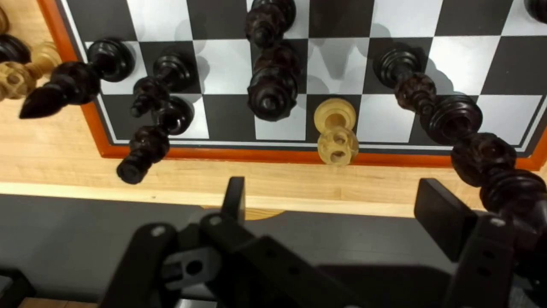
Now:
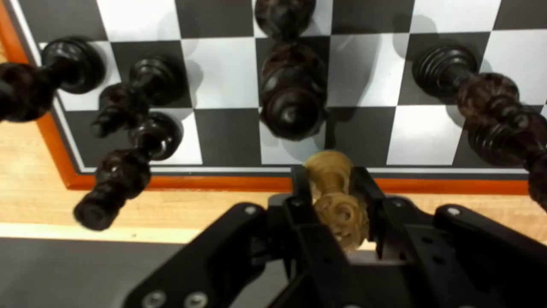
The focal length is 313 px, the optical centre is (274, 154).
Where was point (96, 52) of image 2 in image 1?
[127, 49]
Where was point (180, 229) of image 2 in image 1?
[191, 192]
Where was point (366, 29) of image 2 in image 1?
[335, 34]
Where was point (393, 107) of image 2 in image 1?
[359, 95]
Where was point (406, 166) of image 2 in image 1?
[370, 143]
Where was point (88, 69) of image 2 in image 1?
[122, 63]
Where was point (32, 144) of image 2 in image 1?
[74, 120]
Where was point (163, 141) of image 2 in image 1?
[178, 119]
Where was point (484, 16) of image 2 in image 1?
[427, 25]
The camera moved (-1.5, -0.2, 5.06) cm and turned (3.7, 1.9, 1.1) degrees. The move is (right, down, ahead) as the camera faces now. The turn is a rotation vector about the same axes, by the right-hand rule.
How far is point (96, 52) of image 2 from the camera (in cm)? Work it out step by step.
In image 1: (127, 49)
Lens distortion: small
Corrected for the turn = (127, 49) rotated by (-3.7, -1.9, -1.1) degrees = (115, 72)
Shift in y = 72 − 52 = 20 px
Pixels from centre = 72 − 154 = -82 px
Depth = (focal length × move down − pixels from centre × move ahead) ÷ shift = (313 × (-0.2) − (-82) × 5.06) ÷ 20 = (-62.6 − (-414.92)) ÷ 20 = 352.32 ÷ 20 = 17.6 cm
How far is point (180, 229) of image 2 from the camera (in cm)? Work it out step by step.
In image 1: (191, 192)
Lens distortion: small
Corrected for the turn = (191, 192) rotated by (-3.7, -1.9, -1.1) degrees = (180, 215)
Shift in y = 215 − 229 = -14 px
Pixels from centre = 215 − 154 = 61 px
Depth = (focal length × move down − pixels from centre × move ahead) ÷ shift = (313 × (-0.2) − 61 × 5.06) ÷ (-14) = (-62.6 − 308.66) ÷ (-14) = -371.26 ÷ (-14) = 26.5 cm
